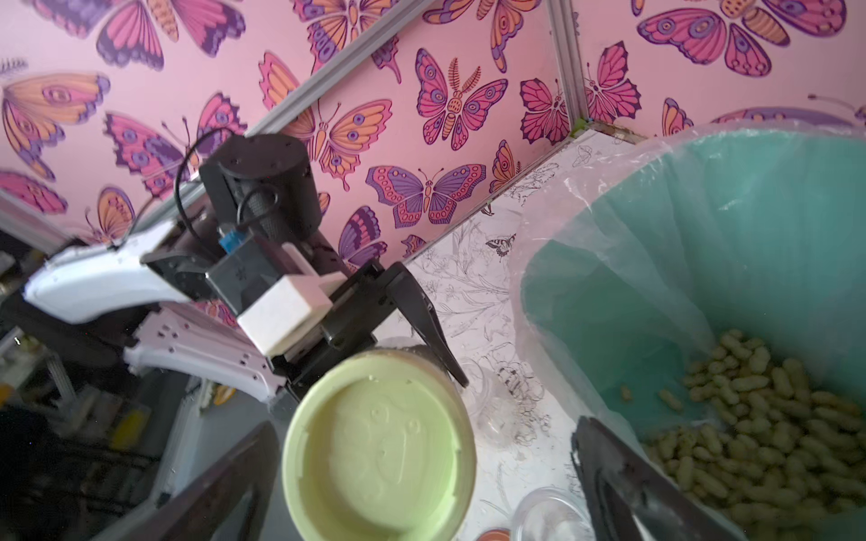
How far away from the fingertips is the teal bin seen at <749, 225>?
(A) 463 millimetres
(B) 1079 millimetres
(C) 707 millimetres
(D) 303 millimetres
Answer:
D
